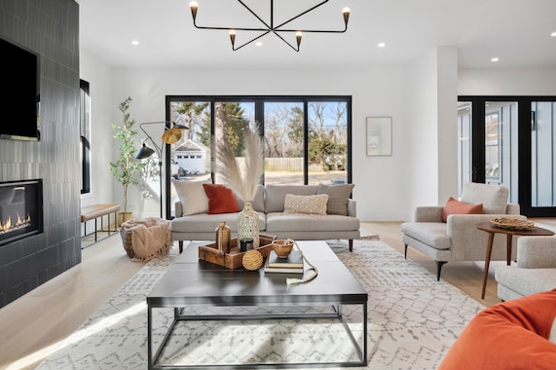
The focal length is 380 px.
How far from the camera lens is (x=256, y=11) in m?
4.47

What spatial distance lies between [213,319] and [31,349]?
1.03 m

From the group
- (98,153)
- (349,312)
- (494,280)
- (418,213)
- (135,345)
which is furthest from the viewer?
(98,153)

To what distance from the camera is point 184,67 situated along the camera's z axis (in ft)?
22.3

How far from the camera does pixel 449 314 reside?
8.64 ft

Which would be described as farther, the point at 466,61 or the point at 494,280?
the point at 466,61

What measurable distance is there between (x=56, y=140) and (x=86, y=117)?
2.51 metres

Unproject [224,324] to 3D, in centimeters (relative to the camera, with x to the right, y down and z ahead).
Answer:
(-34, 89, 244)

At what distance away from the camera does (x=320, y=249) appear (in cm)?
293

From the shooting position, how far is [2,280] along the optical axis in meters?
2.82

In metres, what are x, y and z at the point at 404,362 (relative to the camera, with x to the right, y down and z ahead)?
(0.65, 0.91, 1.99)

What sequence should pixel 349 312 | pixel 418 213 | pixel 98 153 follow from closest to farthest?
1. pixel 349 312
2. pixel 418 213
3. pixel 98 153

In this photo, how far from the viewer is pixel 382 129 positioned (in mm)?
7105

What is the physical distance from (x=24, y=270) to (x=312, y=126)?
5.15m

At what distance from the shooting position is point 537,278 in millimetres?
2215

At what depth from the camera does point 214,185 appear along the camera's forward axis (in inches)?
193

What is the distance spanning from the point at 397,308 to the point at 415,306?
0.14m

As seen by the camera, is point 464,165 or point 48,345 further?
point 464,165

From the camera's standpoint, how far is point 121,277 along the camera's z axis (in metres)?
3.52

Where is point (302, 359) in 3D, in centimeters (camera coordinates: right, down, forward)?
(13, 91, 199)

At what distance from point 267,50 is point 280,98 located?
4.35ft

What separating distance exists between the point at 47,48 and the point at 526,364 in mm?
4064
